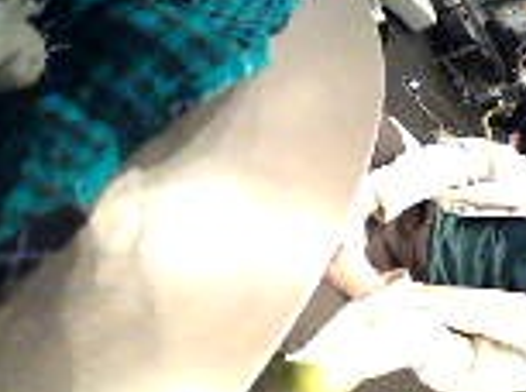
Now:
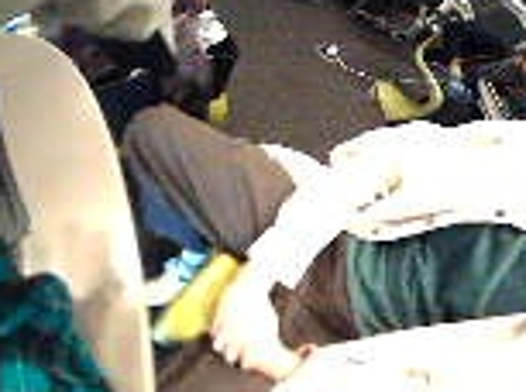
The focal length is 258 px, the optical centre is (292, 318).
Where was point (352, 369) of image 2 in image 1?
[412, 312]
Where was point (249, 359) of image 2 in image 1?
[337, 266]
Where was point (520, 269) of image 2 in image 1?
out of view
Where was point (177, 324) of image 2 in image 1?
hidden
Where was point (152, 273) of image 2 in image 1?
hidden
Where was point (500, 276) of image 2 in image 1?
out of view
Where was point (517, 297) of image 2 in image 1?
out of view
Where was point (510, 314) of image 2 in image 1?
out of view
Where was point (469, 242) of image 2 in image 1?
out of view
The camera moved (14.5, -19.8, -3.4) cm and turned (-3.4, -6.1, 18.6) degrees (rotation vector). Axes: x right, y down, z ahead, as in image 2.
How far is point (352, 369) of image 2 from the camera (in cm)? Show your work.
Same point in image 1: (412, 312)
Lens distortion: too large to triangulate
Depth by eye ≈ 42.7 cm
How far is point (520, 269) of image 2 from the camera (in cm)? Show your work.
Same point in image 1: out of view, so can't triangulate
Depth by eye ≈ 28.4 cm
